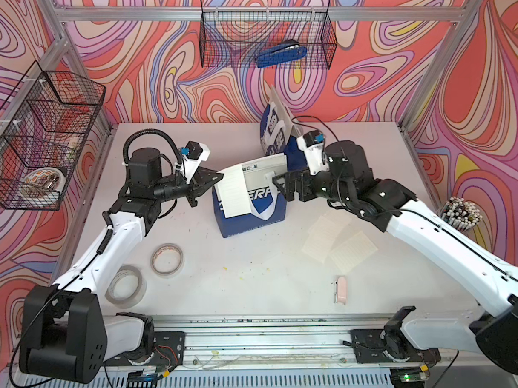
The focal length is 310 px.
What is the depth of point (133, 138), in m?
0.587
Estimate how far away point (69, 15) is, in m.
0.902
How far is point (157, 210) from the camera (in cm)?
64.3
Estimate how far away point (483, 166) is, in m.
0.863
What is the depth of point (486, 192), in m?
0.850
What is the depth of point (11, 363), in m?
0.393
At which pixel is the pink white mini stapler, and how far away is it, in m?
(341, 282), 0.820 m
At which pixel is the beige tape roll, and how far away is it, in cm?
(167, 259), 89.0 cm
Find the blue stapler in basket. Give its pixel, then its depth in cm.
(287, 51), 91.0 cm
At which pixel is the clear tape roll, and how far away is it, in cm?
(110, 295), 82.3 cm
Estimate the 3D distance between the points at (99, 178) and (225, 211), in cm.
52.8
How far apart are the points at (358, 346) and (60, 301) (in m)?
0.665
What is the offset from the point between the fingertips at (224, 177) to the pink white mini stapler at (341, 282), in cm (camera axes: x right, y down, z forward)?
30.6, 27.9, 5.1
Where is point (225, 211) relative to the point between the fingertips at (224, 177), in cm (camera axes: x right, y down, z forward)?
0.1, 9.0, 4.1
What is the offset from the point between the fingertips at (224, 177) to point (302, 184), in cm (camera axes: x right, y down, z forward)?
17.2, 0.7, -11.1
